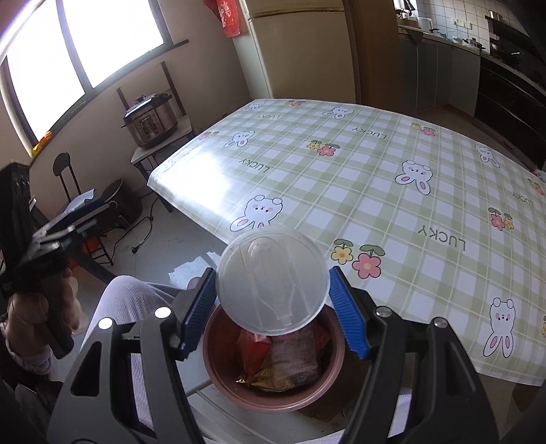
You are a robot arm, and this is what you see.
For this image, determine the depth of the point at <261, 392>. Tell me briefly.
The camera is separated from the point at <261, 392> by 32.1 centimetres.
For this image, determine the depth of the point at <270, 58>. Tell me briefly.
The camera is separated from the point at <270, 58> by 67.7 centimetres.
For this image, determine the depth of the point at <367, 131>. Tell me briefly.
The camera is separated from the point at <367, 131> by 46.9 centimetres.
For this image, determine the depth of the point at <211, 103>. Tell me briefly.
The camera is separated from the point at <211, 103> by 125.5 centimetres.
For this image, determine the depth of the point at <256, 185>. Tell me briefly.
The camera is separated from the point at <256, 185> by 42.3 centimetres.
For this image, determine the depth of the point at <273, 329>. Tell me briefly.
The camera is separated from the point at <273, 329> by 10.7 centimetres.
